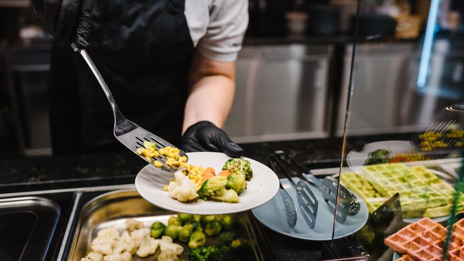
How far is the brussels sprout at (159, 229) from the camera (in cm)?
120.5
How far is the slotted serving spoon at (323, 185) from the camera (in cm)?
104.8
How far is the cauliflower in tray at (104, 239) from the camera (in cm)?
115.1
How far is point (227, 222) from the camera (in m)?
1.250
